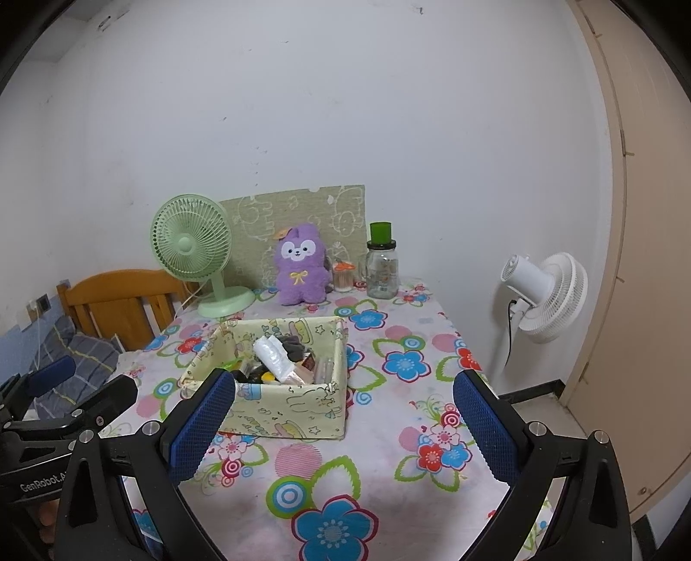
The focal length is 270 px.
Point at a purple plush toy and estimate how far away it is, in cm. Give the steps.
Location: (303, 279)
Edges: (277, 266), (324, 262)
Span in pixels = √((324 - 277)² + (266 - 262)²) = 47 px
True span ≈ 12.2 cm
Depth = focal length · true span / span in pixels = 270 · 12.2 / 47 = 70.1 cm
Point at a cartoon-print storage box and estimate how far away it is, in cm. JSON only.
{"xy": [264, 410], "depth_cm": 27.4}
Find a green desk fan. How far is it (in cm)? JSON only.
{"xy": [190, 228], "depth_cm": 51.3}
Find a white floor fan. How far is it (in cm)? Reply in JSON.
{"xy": [550, 289], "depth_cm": 59.0}
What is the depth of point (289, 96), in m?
0.583
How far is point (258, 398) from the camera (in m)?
0.265
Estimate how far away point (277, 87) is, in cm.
56.8
